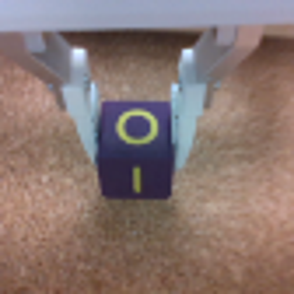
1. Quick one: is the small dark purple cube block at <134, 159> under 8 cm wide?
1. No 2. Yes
2.
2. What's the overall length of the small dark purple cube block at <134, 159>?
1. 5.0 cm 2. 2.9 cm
1.
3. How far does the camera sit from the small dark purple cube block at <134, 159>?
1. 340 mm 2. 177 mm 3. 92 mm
2.
